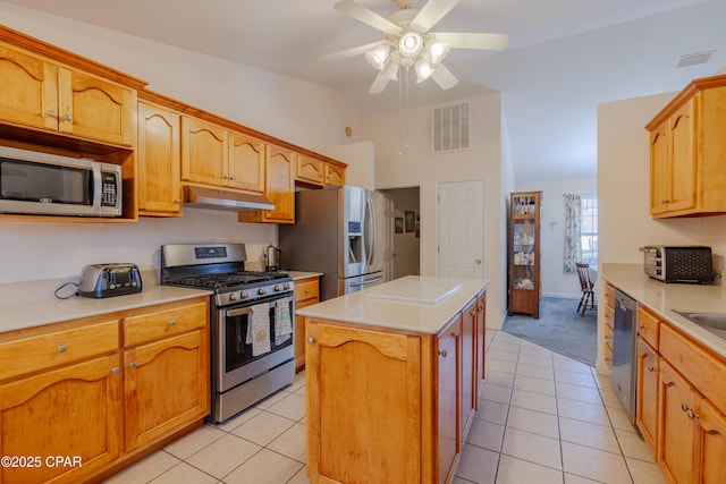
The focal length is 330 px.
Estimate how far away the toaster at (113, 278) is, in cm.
198.6
